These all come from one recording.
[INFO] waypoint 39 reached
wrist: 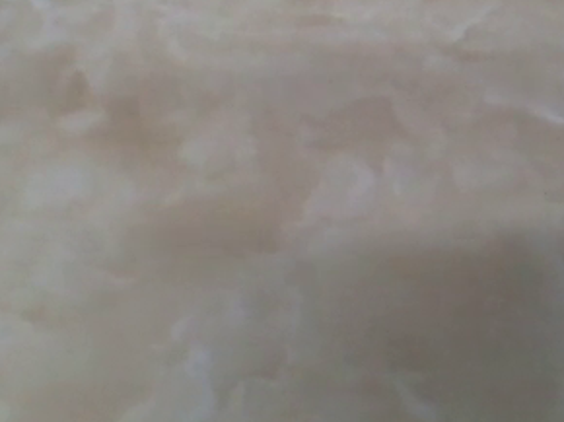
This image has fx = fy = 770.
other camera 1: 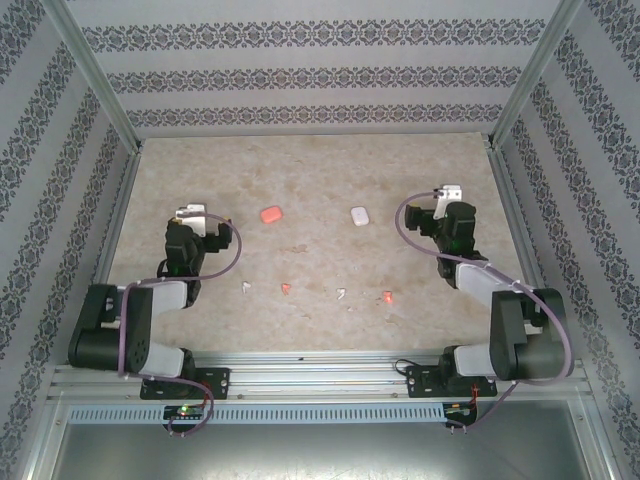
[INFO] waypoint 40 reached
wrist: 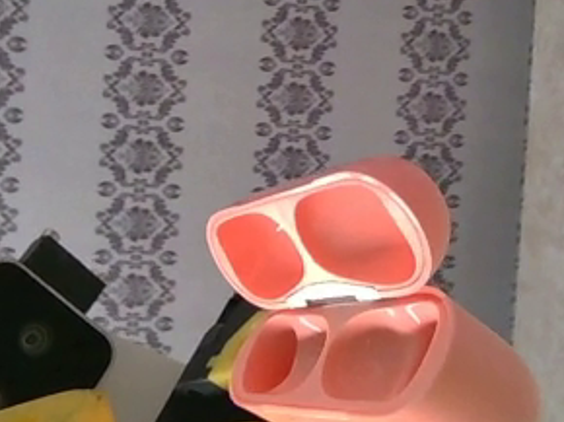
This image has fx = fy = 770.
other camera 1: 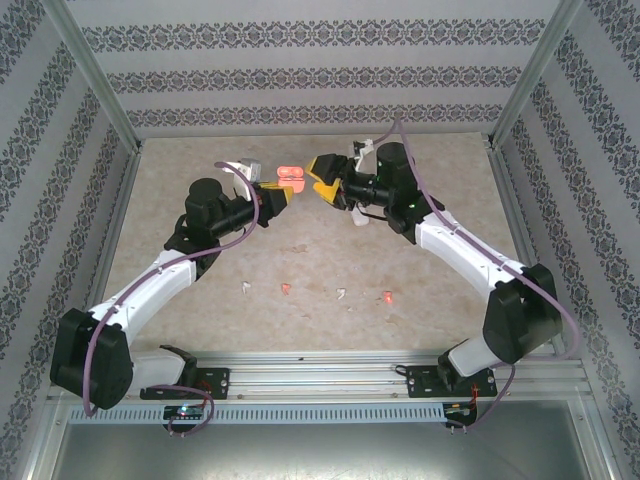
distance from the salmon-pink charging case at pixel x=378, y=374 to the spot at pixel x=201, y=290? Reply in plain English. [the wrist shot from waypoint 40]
The distance separating the salmon-pink charging case at pixel x=378, y=374 and the spot at pixel x=201, y=290 is roughly 60.3 centimetres.

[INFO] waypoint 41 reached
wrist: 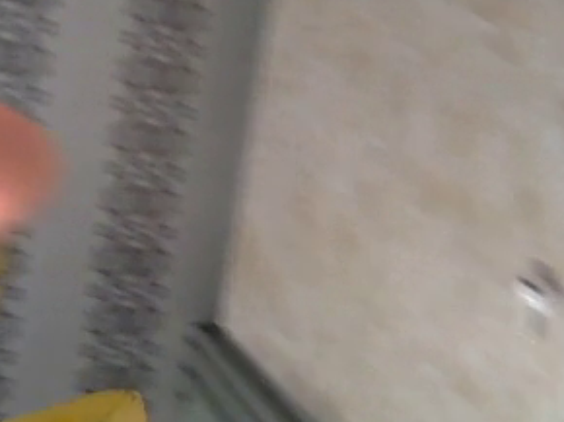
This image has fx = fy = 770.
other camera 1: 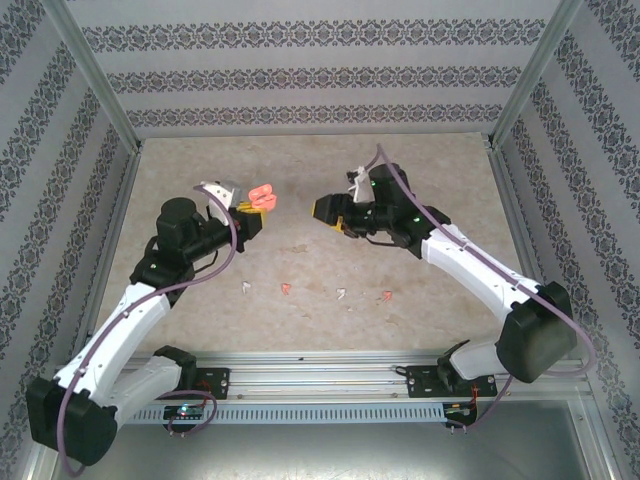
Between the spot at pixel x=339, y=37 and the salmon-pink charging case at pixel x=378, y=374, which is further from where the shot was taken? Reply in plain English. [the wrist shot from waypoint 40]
Between the salmon-pink charging case at pixel x=378, y=374 and the spot at pixel x=339, y=37, the more distant from the lens is the spot at pixel x=339, y=37.

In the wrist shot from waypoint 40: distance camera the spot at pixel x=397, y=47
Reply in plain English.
In camera coordinates, the spot at pixel x=397, y=47 has a depth of 71.7 centimetres.

